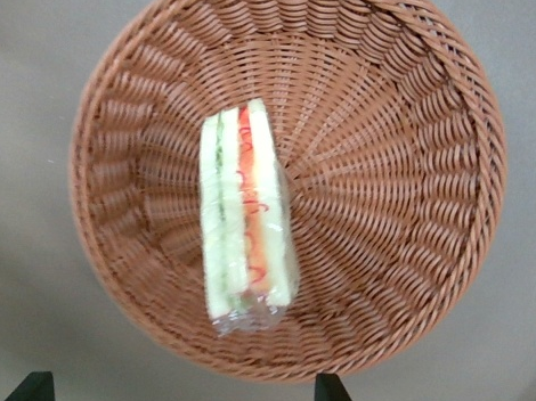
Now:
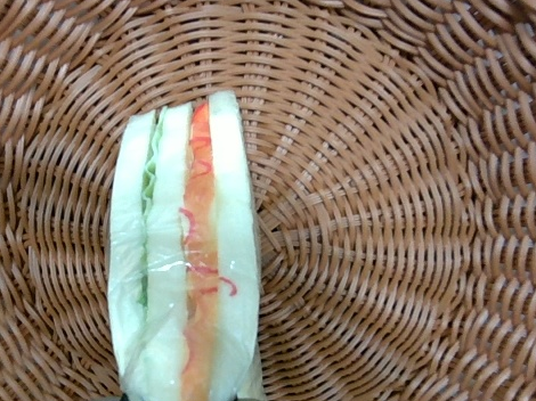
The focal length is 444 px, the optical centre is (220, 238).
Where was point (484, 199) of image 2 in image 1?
[428, 153]
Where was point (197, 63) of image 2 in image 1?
[245, 78]
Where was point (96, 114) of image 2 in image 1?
[184, 113]
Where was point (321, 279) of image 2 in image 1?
[325, 207]
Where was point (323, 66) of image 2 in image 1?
[322, 76]
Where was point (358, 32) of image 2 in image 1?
[344, 52]
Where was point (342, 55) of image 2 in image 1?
[334, 68]
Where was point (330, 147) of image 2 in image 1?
[328, 126]
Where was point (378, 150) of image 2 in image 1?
[357, 126]
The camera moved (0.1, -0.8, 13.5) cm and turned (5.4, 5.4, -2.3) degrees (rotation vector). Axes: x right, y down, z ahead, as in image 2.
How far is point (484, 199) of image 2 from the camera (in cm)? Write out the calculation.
In image 1: (428, 153)
Lens distortion: small
Without the rotation = (428, 153) rotated by (-5.4, -5.4, 2.3) degrees = (379, 205)
Parallax in x = 379 - 484 = -105 px
Pixels from centre = 379 - 220 = 159 px
Depth = (focal length · move right - pixels from centre · move ahead) / parallax = (444 · 0.1 - 159 · 13.5) / (-105) = (44.4 - 2146.5) / (-105) = -2102.1 / (-105) = 20.0 cm
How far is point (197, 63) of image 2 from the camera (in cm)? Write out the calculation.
In image 1: (245, 78)
Lens distortion: small
Without the rotation = (245, 78) rotated by (-5.4, -5.4, 2.3) degrees = (208, 124)
Parallax in y = 124 - 63 = 61 px
Pixels from centre = 124 - 238 = -114 px
Depth = (focal length · move down - pixels from centre · move ahead) / parallax = (444 · (-0.8) - (-114) · 13.5) / 61 = (-355.2 - (-1539)) / 61 = 1183.8 / 61 = 19.4 cm
